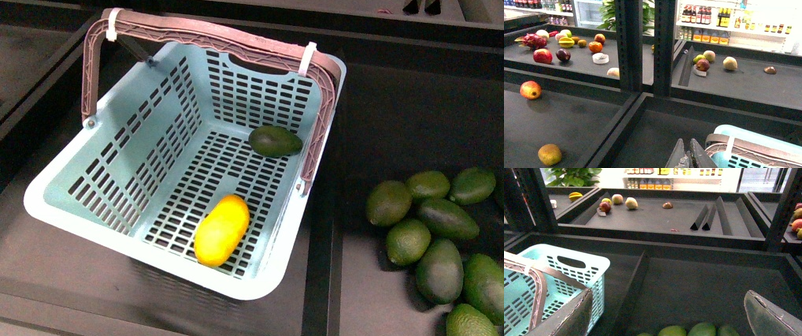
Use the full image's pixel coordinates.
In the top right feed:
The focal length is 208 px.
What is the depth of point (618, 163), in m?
0.642
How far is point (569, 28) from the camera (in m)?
1.773
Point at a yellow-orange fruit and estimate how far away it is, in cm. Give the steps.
Location: (549, 154)
Edge pixels: (544, 145), (555, 164)
Span in the image = √((555 - 544)² + (164 - 145)²) = 22 px
Actual span ≈ 6.9 cm
Distance = focal length × actual span / span in the image = 208 × 6.9 / 22 = 65.2 cm
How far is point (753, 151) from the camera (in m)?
0.300
